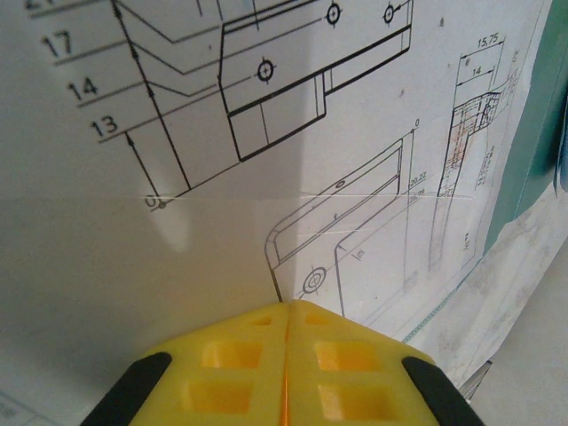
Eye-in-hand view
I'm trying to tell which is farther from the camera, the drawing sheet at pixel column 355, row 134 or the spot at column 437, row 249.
The spot at column 437, row 249 lies farther out.
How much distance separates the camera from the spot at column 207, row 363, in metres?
Depth: 0.069 m.
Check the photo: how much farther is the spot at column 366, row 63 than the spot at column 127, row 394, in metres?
Roughly 0.024 m farther from the camera.
